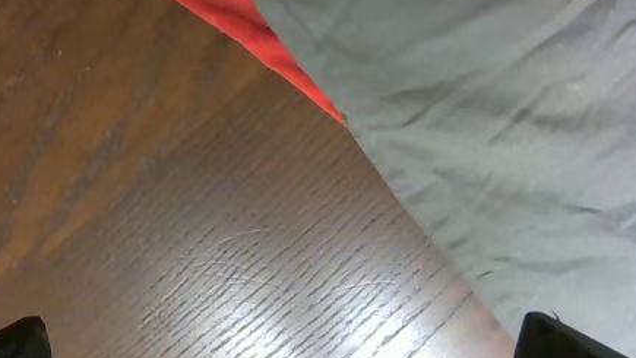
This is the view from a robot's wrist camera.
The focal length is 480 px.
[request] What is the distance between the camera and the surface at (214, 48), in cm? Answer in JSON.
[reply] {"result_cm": 19.8}
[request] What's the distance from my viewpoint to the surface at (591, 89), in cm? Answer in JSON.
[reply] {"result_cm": 21.0}
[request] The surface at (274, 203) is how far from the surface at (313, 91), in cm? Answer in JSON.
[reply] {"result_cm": 5.4}
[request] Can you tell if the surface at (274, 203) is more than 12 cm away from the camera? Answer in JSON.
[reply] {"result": true}
